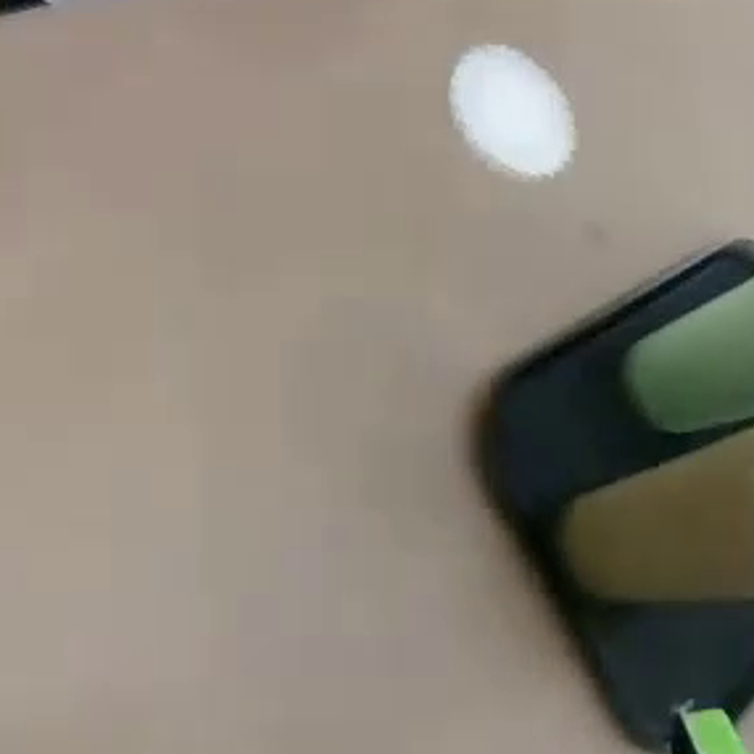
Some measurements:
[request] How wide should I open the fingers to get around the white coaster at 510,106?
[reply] 95 mm
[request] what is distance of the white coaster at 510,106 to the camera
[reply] 578 mm
